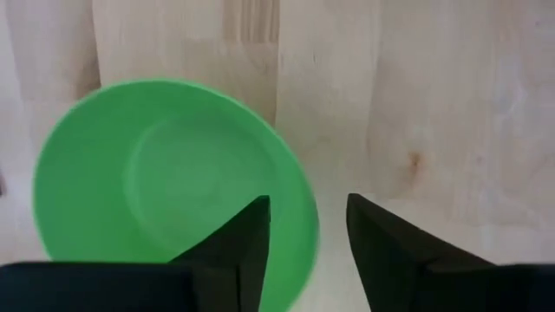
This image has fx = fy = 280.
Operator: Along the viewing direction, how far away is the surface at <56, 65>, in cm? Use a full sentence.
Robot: From the lens, the surface at <56, 65> is about 14 centimetres away.
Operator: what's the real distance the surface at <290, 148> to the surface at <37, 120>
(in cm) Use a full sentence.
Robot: distance from the surface at <290, 148> to the surface at <37, 120> is roughly 14 centimetres
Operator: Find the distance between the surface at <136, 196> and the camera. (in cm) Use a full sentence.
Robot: Measured from the camera, the surface at <136, 196> is 15 centimetres away.
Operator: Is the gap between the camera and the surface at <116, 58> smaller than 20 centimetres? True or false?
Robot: true
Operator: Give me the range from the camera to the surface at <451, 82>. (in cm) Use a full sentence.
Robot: The photo places the surface at <451, 82> at a depth of 13 centimetres.
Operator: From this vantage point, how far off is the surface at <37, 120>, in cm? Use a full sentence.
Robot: The range from the camera to the surface at <37, 120> is 15 centimetres.
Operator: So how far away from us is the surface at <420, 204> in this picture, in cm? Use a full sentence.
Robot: From the look of it, the surface at <420, 204> is 14 centimetres from the camera.
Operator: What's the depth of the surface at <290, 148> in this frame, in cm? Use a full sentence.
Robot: The surface at <290, 148> sits 14 centimetres from the camera.
